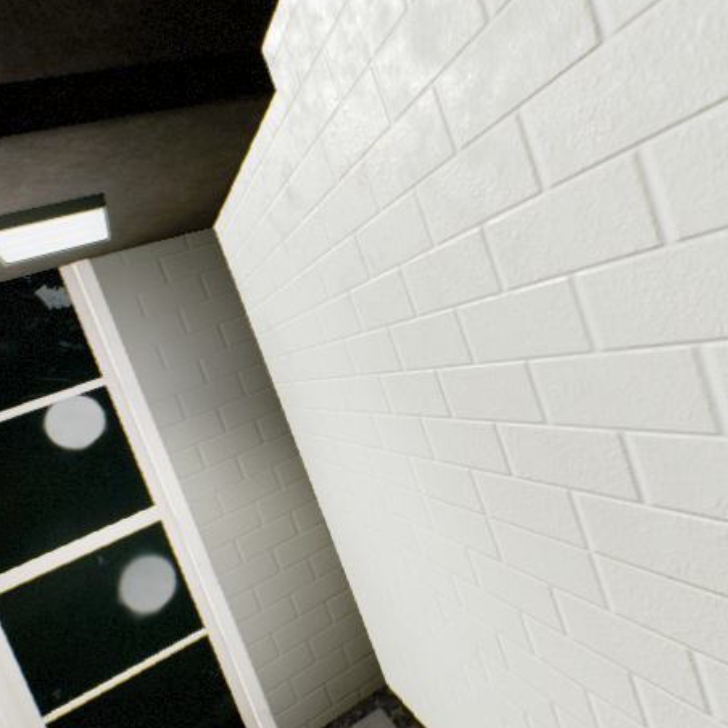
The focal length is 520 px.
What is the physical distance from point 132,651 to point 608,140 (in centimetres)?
363

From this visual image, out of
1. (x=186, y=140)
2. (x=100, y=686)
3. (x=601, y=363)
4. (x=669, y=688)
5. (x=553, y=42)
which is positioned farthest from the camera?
(x=100, y=686)

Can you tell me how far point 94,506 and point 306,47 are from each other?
2.81m

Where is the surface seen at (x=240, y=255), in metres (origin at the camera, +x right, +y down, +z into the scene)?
(-0.73, -0.64, 3.02)

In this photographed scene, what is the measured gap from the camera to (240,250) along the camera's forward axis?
2.98 metres

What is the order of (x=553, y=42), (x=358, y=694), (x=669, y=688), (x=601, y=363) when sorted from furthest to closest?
1. (x=358, y=694)
2. (x=669, y=688)
3. (x=601, y=363)
4. (x=553, y=42)

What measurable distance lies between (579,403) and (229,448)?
2.56 meters

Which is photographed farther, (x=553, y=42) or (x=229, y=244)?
(x=229, y=244)

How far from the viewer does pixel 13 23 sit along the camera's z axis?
131cm

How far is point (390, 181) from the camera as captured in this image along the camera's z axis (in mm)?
1456

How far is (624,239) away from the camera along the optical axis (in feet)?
3.02

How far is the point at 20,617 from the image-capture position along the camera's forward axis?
2901mm

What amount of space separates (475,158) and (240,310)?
2449 millimetres

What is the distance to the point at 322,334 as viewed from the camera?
7.61 ft

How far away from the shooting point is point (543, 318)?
3.76 ft

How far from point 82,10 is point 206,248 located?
1.97 metres

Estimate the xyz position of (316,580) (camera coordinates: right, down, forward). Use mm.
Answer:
(-328, 1465, 3457)

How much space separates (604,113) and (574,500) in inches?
33.4

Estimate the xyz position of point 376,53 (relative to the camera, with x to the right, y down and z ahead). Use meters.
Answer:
(0.03, -0.78, 1.32)

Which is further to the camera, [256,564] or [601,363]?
[256,564]

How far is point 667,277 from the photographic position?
88cm

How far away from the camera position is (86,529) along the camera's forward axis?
3.07m
